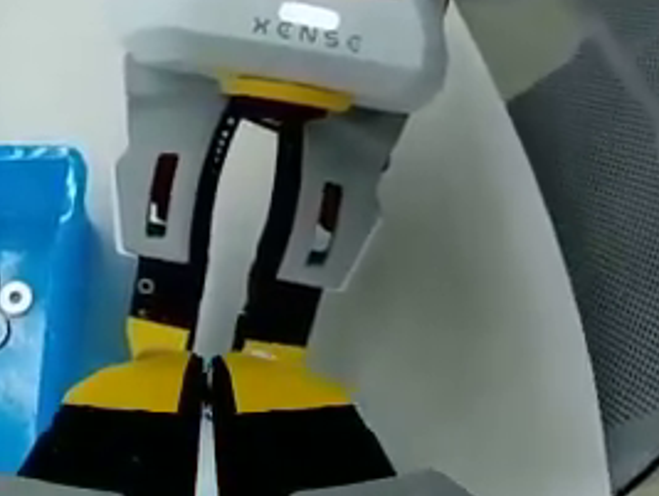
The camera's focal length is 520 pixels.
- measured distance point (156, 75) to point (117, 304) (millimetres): 129
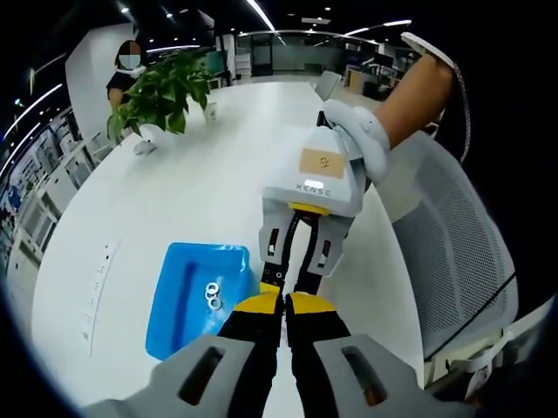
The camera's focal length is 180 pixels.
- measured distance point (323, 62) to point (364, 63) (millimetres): 1420
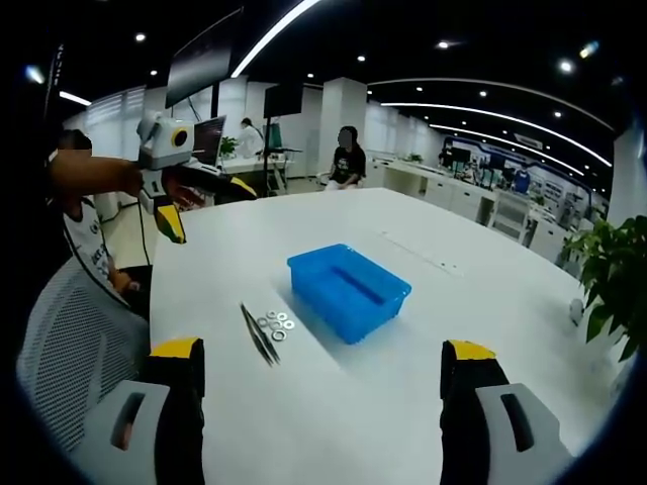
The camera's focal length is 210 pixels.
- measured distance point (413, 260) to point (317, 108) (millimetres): 4735
